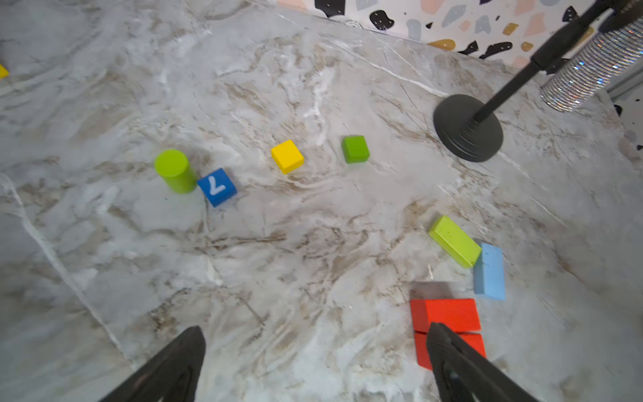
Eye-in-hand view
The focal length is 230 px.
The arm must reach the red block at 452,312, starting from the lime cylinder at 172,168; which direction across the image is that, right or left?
right
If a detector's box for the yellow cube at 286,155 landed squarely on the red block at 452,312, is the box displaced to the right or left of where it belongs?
right
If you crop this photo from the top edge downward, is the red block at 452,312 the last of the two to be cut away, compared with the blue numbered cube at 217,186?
yes
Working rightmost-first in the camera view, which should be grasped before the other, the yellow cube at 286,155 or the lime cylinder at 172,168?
the yellow cube
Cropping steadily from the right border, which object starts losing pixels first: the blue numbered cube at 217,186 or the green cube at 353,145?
the green cube
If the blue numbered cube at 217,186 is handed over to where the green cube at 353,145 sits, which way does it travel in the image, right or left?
right
